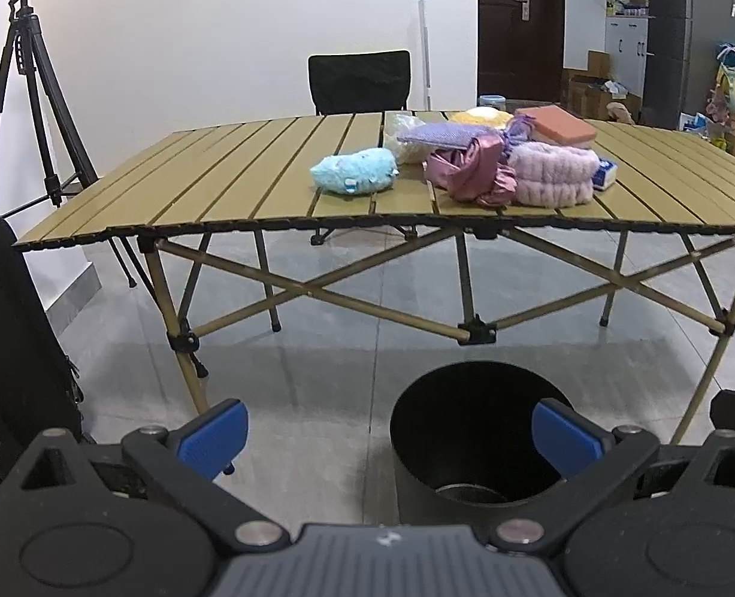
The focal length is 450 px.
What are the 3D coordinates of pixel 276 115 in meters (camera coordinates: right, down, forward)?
(-0.441, -0.866, 1.978)

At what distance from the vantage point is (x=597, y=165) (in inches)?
15.35

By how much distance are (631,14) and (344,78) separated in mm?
3300

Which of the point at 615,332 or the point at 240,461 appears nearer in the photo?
the point at 240,461

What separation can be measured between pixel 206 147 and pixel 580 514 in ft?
2.602

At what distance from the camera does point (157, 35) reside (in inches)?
69.04

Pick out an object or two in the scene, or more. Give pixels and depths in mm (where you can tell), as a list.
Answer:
- grey fridge (693, 14): 1798 mm
- fluffy lilac band (553, 172)
- light blue plush (355, 170): 429 mm
- black round bin (454, 451): 634 mm
- tissue pack (605, 172)
- orange box (559, 124): 445 mm

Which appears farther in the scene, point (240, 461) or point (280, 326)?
point (280, 326)

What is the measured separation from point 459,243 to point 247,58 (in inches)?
68.23

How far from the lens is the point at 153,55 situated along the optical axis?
1808 mm

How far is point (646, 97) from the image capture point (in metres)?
2.599

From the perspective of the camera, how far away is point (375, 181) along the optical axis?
43.4 centimetres

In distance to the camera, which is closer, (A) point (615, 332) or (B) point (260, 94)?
(A) point (615, 332)

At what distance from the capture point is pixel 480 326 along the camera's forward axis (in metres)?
0.541

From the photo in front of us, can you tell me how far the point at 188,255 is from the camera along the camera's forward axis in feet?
1.632

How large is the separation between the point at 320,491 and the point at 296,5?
1931 millimetres

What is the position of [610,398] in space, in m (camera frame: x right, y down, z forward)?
(0.503, 0.211, 0.816)

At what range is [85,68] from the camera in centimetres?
182.3
